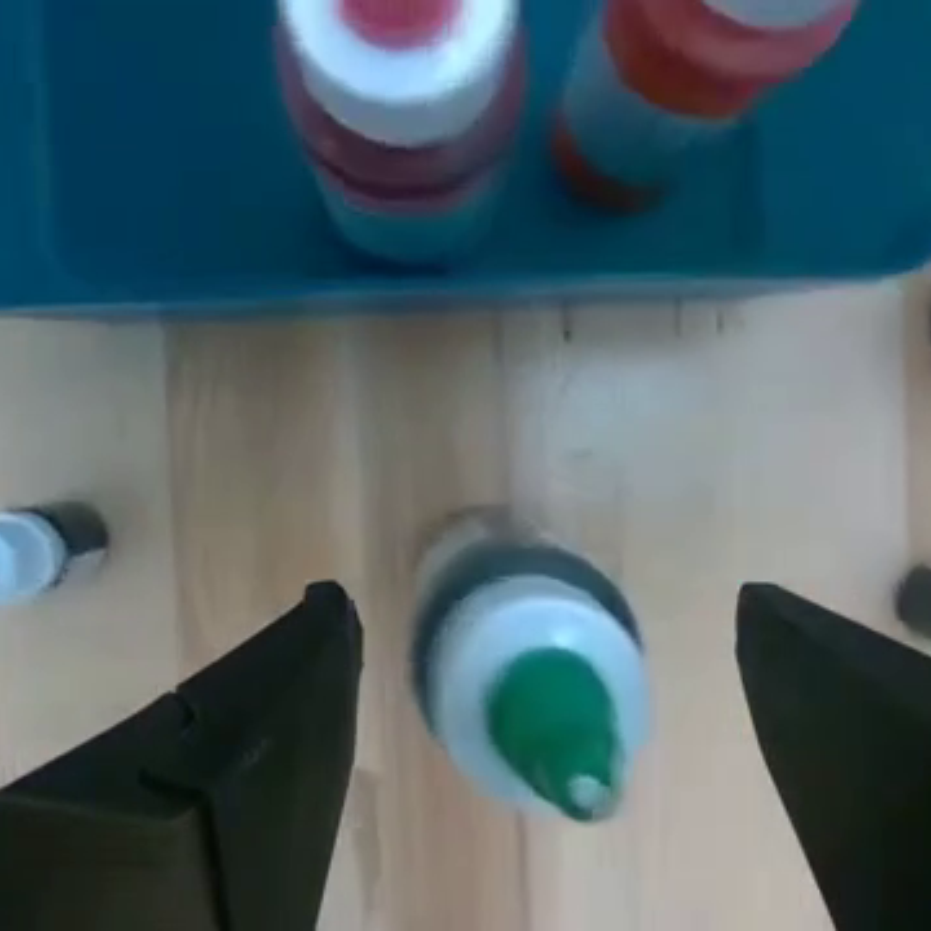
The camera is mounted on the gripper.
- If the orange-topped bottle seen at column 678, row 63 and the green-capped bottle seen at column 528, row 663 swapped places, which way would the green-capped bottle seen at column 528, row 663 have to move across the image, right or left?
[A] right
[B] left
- A
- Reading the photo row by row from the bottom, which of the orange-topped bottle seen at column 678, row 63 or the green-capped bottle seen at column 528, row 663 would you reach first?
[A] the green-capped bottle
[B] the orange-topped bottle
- A
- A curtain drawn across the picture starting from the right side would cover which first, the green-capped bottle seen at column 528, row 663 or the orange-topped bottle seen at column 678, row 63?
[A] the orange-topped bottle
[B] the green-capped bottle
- A
